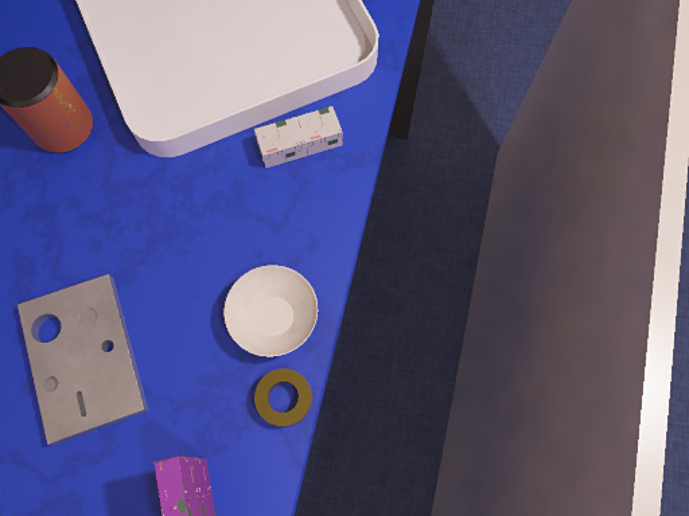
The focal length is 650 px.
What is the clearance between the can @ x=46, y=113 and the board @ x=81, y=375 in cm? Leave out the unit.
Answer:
17.0
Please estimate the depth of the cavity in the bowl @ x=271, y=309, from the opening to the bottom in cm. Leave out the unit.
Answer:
2.9
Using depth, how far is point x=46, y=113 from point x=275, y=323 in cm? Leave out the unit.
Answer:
33.3
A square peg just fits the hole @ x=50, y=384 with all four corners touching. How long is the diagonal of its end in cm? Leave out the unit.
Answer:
1.6
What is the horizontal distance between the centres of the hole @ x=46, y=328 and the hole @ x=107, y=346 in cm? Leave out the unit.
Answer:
7.0
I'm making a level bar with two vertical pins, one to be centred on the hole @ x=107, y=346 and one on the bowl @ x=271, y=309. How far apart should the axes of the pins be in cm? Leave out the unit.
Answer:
17.6
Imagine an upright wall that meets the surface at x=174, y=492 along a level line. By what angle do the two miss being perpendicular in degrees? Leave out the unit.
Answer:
0
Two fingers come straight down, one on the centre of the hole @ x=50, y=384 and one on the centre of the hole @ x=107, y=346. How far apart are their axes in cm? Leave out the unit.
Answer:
6.7
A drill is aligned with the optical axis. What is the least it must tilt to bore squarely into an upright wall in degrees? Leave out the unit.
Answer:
72
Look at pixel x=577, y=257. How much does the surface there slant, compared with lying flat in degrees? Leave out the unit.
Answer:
90
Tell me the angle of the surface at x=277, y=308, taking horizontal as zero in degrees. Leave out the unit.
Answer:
0
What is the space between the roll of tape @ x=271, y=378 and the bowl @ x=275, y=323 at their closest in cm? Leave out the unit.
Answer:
1.7
